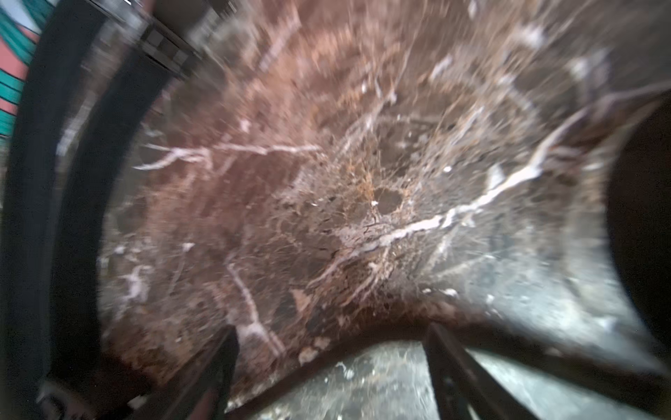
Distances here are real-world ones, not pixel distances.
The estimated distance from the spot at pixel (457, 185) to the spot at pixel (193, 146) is 19.1 cm.
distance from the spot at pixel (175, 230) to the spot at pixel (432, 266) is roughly 19.3 cm
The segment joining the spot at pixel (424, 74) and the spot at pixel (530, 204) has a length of 9.0 cm.
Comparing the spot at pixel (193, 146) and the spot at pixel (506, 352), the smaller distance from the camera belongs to the spot at pixel (506, 352).
